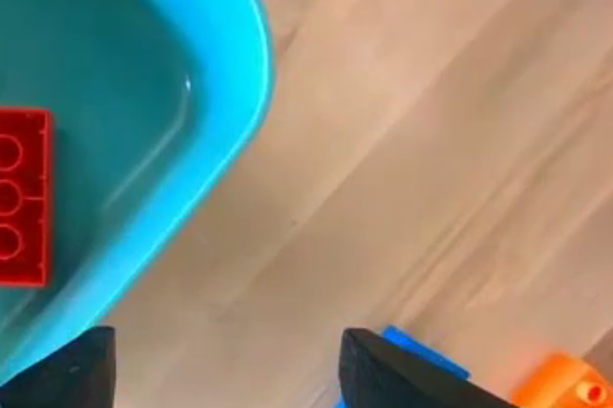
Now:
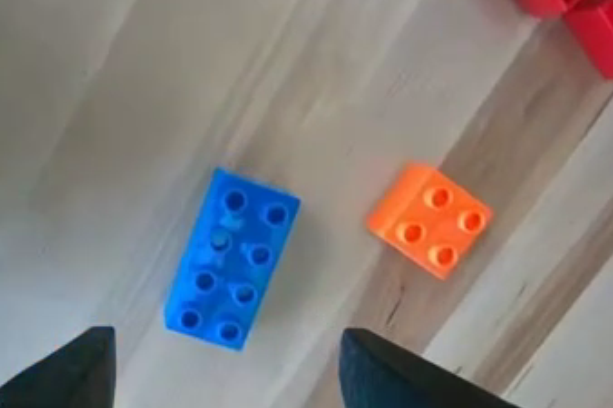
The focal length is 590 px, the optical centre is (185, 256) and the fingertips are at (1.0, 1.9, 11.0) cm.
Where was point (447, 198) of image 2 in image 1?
[599, 395]
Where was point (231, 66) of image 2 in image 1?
[420, 241]
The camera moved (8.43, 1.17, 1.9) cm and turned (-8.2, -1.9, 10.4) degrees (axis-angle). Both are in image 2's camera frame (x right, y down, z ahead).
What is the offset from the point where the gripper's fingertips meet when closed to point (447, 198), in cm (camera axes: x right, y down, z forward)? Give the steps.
Same point in image 1: (599, 395)
Lens distortion: small
Corrected for the turn = (599, 395) rotated by (8.2, 1.9, -10.4) degrees = (634, 232)
Disparity in x = 634 - 447 = 187 px
Pixels from centre = 634 - 185 = 449 px
Depth = (focal length × move right - pixels from centre × move ahead) / disparity = (590 × 8.43 - 449 × 1.9) / 187 = (4973.7 - 853.1) / 187 = 4120.6 / 187 = 22.0 cm
Right of the camera = (x - centre x) × depth / focal length = (447 - 185) × 22.0 / 590 = 9.8 cm
Down from the camera = (y - centre y) × depth / focal length = (198 - 256) × 22.0 / 590 = -2.2 cm
From the fingertips = (right, down, depth) - fingertips = (9.8, -2.2, 22.0) - (1.0, 1.9, 11.0) = (8.8, -4.1, 11.0) cm
If I closed now, would that point be between the fingertips? no
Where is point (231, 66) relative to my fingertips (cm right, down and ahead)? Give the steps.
Same point in image 1: (420, 241)
Lens distortion: small
Corrected for the turn = (420, 241) rotated by (8.2, 1.9, -10.4) degrees = (433, 109)
Disparity in x = 433 - 231 = 202 px
Pixels from centre = 433 - 185 = 248 px
Depth = (focal length × move right - pixels from centre × move ahead) / disparity = (590 × 8.43 - 248 × 1.9) / 202 = (4973.7 - 471.2) / 202 = 4502.5 / 202 = 22.3 cm
Right of the camera = (x - centre x) × depth / focal length = (231 - 185) × 22.3 / 590 = 1.7 cm
Down from the camera = (y - centre y) × depth / focal length = (66 - 256) × 22.3 / 590 = -7.2 cm
From the fingertips = (right, down, depth) - fingertips = (1.7, -7.2, 22.3) - (1.0, 1.9, 11.0) = (0.7, -9.1, 11.3) cm
If I closed now, would that point be between the fingertips? no
